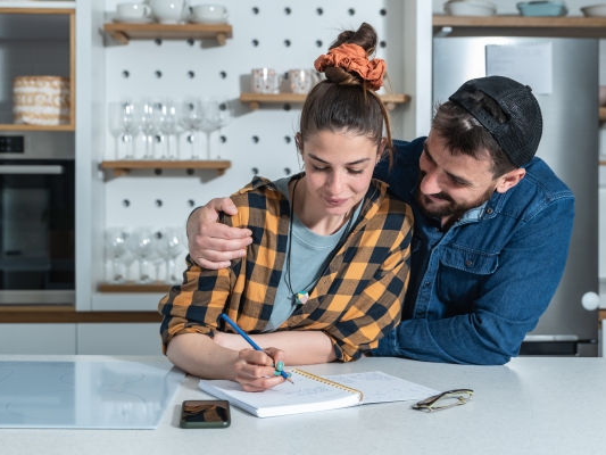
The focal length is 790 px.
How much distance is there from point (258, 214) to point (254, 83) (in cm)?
155

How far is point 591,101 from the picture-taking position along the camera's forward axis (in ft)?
9.23

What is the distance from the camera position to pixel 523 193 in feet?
5.45

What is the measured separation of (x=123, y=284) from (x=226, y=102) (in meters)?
0.83

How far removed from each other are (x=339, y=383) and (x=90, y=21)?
201 cm

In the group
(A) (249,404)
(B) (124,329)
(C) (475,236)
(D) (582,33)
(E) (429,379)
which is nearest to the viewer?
(A) (249,404)

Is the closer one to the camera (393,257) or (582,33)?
(393,257)

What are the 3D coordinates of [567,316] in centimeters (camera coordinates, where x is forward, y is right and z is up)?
(279, 93, -31)

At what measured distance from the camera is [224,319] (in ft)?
4.49

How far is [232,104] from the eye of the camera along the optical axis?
313 centimetres

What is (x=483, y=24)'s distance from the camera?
3.00 metres

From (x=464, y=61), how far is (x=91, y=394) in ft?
6.62

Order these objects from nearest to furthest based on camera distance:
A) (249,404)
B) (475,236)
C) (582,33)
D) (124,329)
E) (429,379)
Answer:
(249,404) < (429,379) < (475,236) < (124,329) < (582,33)

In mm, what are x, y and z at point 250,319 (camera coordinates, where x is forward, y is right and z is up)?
(1502, -99, -174)

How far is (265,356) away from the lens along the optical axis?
119cm

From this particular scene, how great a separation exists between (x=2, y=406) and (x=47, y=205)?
1.79 meters

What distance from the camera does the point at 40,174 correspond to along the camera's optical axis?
2817 mm

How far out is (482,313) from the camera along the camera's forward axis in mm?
1577

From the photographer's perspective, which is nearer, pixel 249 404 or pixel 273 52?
pixel 249 404

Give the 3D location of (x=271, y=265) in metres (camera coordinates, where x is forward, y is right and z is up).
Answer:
(1.49, -0.06, -0.07)

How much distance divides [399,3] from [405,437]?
2.41 m

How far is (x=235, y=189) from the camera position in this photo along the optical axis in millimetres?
3151

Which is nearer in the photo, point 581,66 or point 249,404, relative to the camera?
point 249,404
